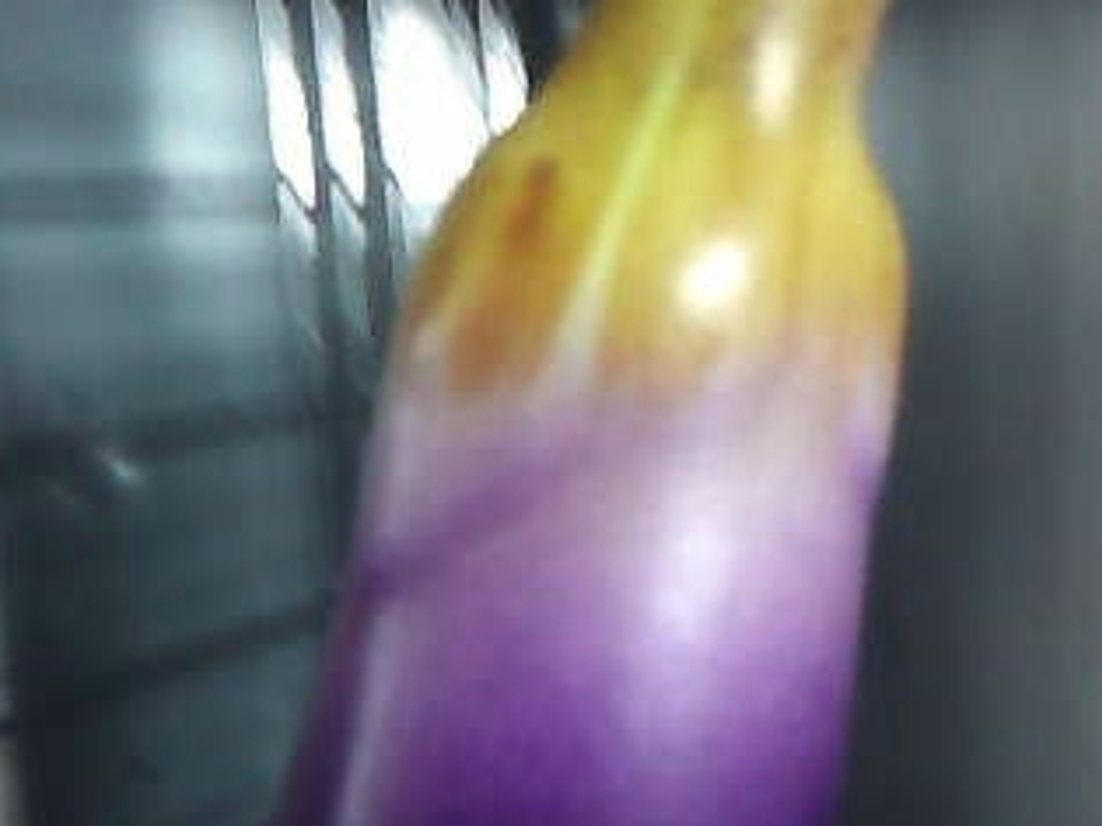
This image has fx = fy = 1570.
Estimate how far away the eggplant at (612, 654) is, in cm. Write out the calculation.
True size: about 3.3 cm
Opposite edges: (336, 623), (851, 681)
Apparent size = sqrt((851 - 336)^2 + (681 - 623)^2) = 518 px
Depth = focal length * true size / apparent size = 1570 * 3.3 / 518 = 10.0 cm
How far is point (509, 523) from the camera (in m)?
0.094
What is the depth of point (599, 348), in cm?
9.5
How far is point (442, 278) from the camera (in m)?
0.101
